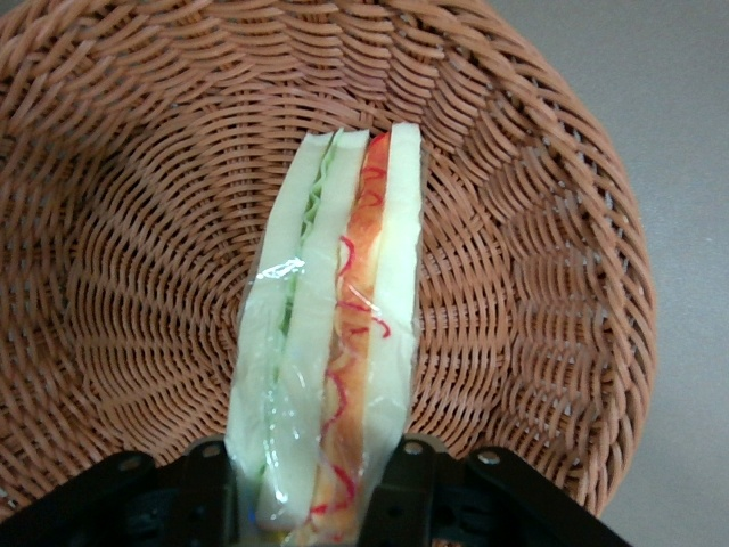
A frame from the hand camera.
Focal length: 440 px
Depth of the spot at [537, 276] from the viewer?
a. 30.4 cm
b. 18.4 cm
b
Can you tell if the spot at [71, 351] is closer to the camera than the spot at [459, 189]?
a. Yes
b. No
b
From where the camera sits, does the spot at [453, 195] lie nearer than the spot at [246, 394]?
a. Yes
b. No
b
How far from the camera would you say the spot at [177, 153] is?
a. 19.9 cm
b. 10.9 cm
a
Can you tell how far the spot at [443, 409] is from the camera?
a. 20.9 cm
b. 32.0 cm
a
